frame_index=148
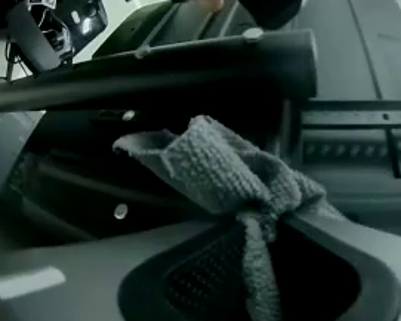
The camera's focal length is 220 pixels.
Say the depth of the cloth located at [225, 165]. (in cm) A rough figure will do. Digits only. 10
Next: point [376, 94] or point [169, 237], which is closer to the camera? point [169, 237]
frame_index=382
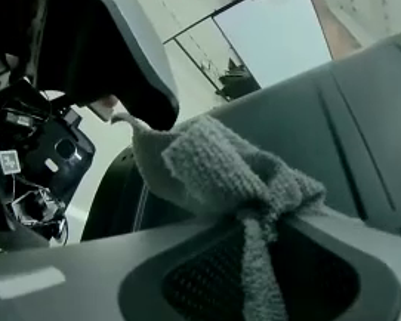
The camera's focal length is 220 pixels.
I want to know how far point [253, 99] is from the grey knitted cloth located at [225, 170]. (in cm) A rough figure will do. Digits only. 28
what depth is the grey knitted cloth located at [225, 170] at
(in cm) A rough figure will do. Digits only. 10
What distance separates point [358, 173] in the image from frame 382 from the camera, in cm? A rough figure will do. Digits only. 19
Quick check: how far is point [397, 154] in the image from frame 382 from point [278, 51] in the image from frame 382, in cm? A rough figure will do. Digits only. 215
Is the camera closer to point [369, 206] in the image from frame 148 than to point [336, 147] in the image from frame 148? yes
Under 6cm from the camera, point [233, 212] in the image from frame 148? no
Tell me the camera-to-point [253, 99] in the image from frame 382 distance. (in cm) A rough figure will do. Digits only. 36
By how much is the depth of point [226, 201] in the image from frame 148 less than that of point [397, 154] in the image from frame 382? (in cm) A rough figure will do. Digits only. 7
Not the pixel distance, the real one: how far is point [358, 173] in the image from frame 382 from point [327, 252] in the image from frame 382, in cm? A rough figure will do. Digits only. 16
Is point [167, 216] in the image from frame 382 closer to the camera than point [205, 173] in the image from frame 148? no
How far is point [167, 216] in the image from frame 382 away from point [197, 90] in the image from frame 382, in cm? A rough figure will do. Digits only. 281
